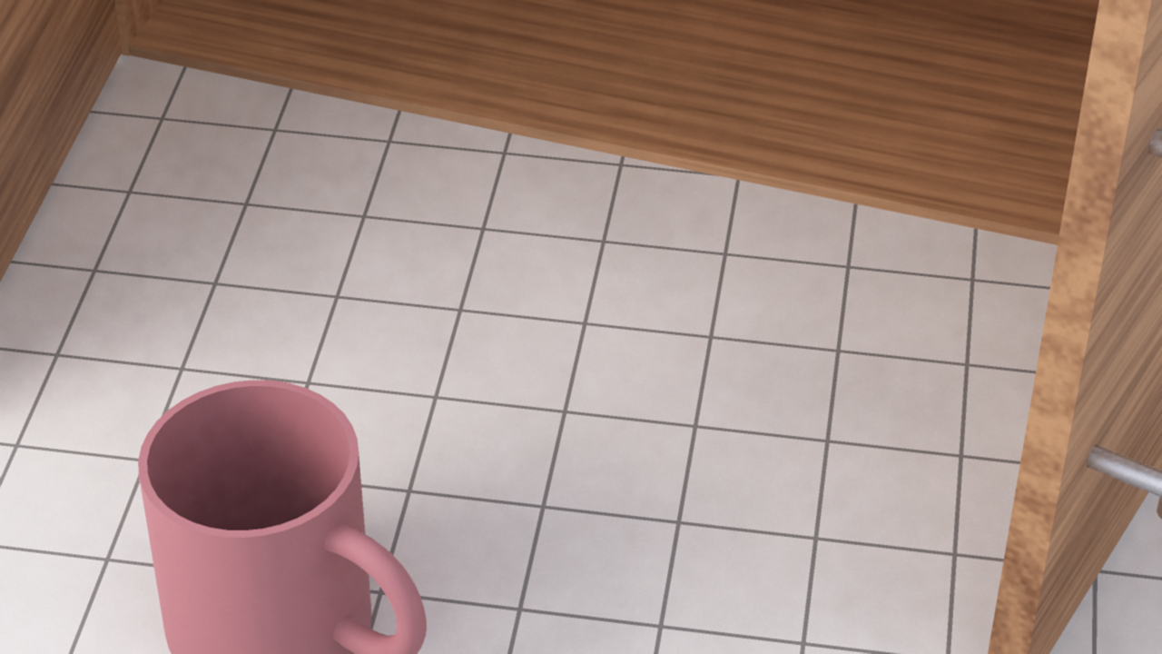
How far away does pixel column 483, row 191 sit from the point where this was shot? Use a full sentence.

Pixel column 483, row 191 is at a depth of 1082 millimetres.

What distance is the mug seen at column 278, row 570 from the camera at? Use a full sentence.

Measured from the camera, the mug seen at column 278, row 570 is 839 millimetres away.

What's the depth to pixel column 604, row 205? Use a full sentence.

Pixel column 604, row 205 lies at roughly 1075 millimetres from the camera.

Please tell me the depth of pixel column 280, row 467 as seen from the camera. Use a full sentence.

In this image, the depth of pixel column 280, row 467 is roughly 904 millimetres.

